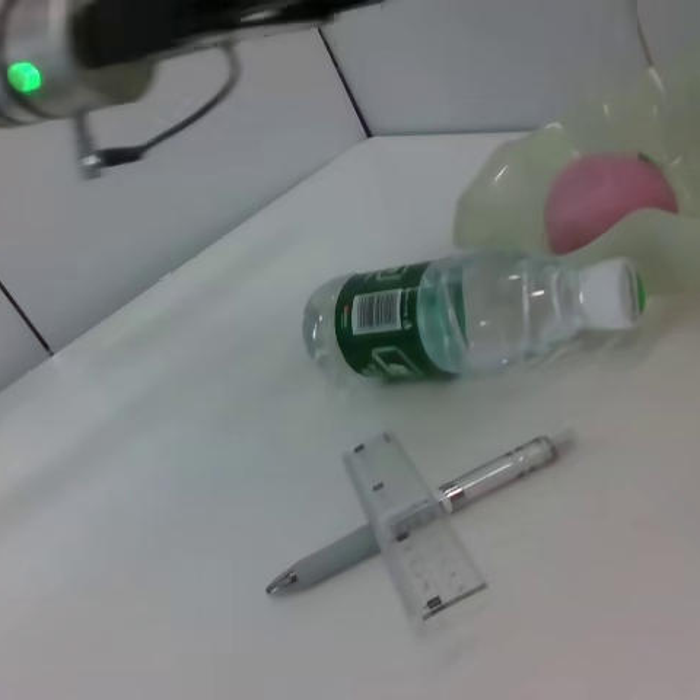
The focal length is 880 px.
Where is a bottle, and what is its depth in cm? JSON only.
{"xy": [479, 312], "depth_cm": 43.1}
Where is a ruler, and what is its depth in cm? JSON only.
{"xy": [433, 572], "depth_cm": 35.7}
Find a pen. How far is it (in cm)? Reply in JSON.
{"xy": [359, 546], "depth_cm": 38.6}
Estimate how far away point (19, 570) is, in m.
0.529
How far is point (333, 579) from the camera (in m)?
0.386
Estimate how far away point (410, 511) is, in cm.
38.5
